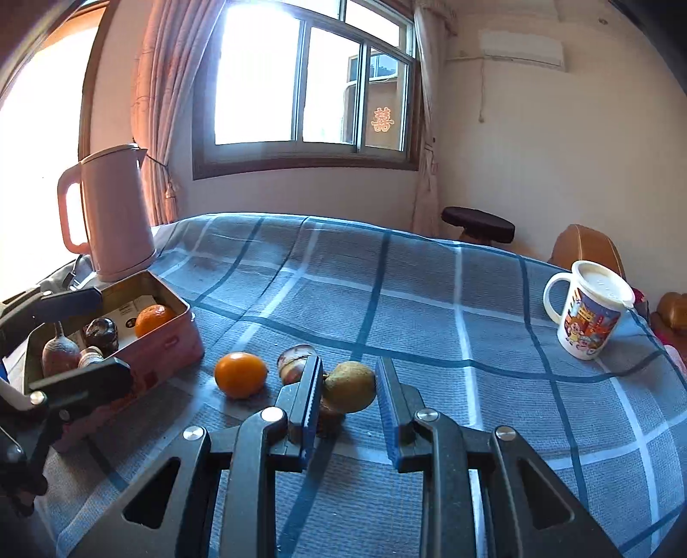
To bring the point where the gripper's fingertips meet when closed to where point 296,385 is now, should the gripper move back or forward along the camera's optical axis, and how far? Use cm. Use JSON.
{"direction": "back", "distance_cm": 3.0}

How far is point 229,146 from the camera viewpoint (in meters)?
1.03

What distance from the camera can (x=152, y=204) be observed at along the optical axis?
0.80 meters

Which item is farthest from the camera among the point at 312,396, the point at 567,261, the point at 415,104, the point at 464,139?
the point at 464,139

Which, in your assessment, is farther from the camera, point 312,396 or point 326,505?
point 326,505

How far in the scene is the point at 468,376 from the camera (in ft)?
0.68

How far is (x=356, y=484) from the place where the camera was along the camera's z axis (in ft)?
0.43

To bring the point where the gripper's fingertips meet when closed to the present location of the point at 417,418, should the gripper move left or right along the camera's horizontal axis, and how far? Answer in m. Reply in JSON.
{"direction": "right", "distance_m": 0.022}

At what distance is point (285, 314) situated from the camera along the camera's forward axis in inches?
10.82

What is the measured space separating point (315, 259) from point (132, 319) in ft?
0.86

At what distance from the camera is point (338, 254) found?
364 millimetres

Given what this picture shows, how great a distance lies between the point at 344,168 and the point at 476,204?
133.5 cm

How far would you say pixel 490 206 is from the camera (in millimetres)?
2024

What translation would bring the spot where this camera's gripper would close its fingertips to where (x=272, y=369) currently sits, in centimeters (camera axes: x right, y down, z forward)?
(-6.4, 2.6, 8.2)

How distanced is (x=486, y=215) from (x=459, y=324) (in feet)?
6.56

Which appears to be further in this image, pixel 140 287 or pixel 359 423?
pixel 140 287

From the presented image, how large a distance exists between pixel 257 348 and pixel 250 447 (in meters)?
0.18

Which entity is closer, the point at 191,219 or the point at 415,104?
the point at 191,219

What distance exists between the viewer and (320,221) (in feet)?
1.30

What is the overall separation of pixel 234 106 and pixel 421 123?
5.217ft

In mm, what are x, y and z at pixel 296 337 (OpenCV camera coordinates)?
(-48, 40, 251)

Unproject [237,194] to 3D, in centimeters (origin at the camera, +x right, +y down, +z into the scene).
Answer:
(-53.4, -49.7, 114.5)

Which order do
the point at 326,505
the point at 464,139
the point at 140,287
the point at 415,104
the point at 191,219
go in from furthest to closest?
the point at 464,139 > the point at 415,104 > the point at 191,219 > the point at 140,287 > the point at 326,505

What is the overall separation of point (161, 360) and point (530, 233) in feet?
8.19

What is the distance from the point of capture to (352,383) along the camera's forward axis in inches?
4.63

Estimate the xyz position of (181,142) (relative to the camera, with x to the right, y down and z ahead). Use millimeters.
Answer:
(-705, -655, 820)

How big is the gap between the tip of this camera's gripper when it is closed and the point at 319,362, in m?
0.02
